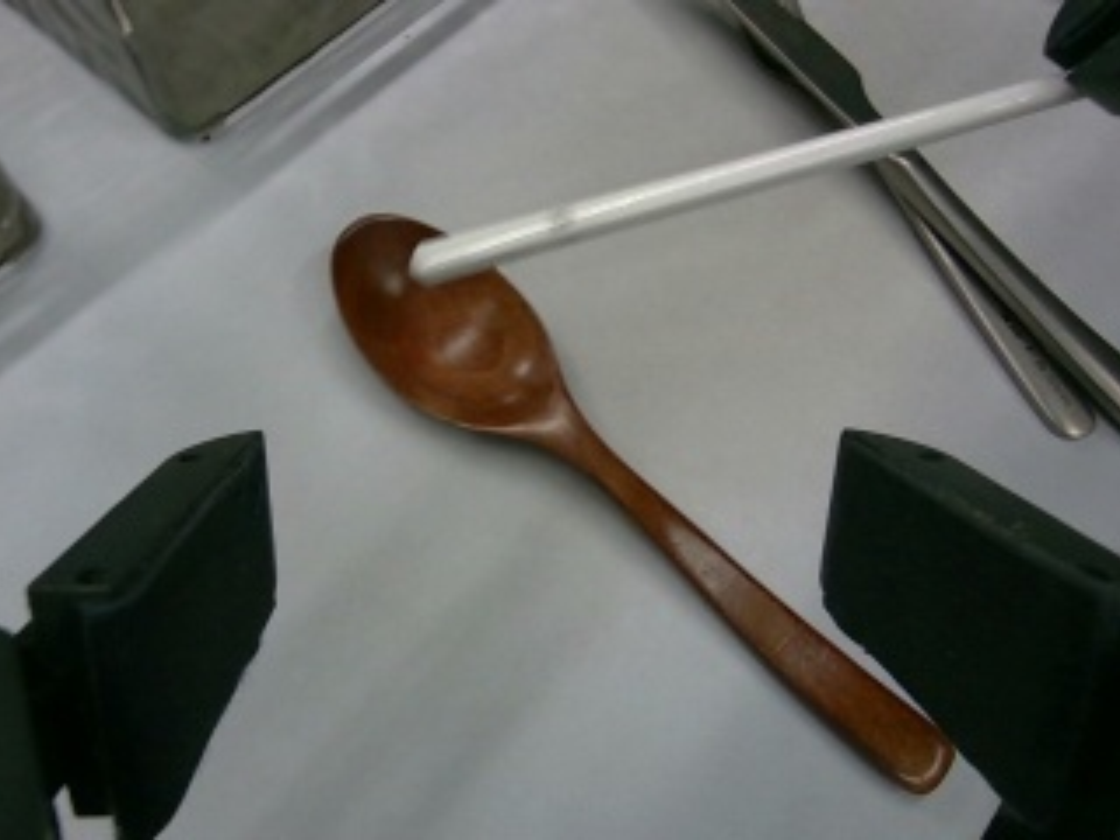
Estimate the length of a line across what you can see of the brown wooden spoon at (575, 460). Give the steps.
Physical span ≈ 17.8 cm
Edges: (346, 231), (900, 785)
Span in the image = √((900 − 346)² + (785 − 231)²) = 783 px
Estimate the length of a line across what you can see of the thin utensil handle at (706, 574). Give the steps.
Physical span ≈ 11.2 cm
Edges: (549, 438), (940, 777)
Span in the image = √((940 − 549)² + (777 − 438)²) = 517 px
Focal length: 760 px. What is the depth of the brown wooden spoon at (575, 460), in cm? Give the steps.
Distance from the camera = focal length × physical span ÷ span in the image = 760 × 17.8 ÷ 783 = 17.3 cm
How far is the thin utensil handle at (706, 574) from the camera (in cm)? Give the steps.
Distance from the camera = focal length × physical span ÷ span in the image = 760 × 11.2 ÷ 517 = 16.5 cm
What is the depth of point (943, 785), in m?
0.17
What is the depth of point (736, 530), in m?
0.19
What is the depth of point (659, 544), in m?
0.18
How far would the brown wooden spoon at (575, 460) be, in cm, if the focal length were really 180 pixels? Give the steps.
Distance from the camera = focal length × physical span ÷ span in the image = 180 × 17.8 ÷ 783 = 4.1 cm
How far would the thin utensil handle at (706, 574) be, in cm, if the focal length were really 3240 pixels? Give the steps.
Distance from the camera = focal length × physical span ÷ span in the image = 3240 × 11.2 ÷ 517 = 70.2 cm
